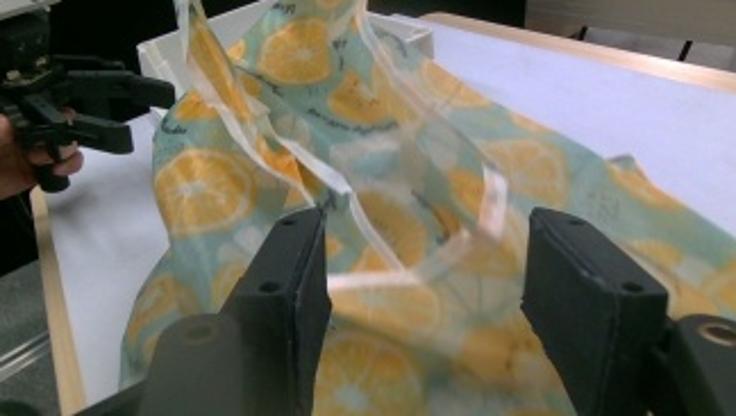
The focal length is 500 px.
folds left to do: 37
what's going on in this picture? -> a teal fabric item with orange citrus slices and white edging is spread over a white table, with black gripper jaws in front and another gripper held by a hand at the left.
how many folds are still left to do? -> 37 folds
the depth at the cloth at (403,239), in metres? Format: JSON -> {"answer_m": 0.189}
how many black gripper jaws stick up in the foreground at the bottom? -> two
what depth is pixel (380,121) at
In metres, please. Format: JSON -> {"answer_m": 0.217}
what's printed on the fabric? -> orange citrus slices
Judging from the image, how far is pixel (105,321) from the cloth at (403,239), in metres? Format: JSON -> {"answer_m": 0.238}
